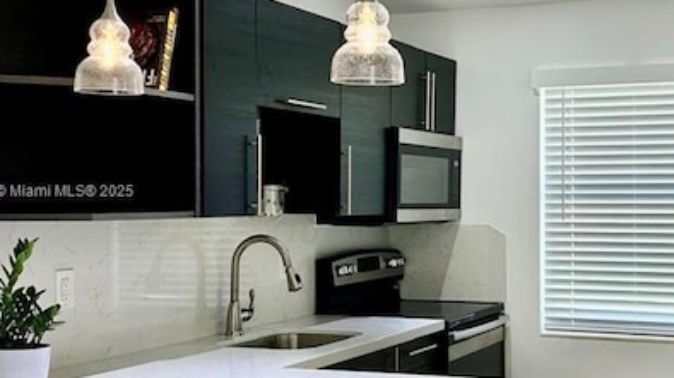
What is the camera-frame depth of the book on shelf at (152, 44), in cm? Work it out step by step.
Opposite edges: (170, 8), (158, 91)
Real size across the view ≈ 26.4 cm
Size in pixels = √((170 - 158)² + (91 - 8)²) = 84 px
Focal length ≈ 1060 px
Distance = focal length × real size / size in pixels = 1060 × 26.4 / 84 = 333.1 cm
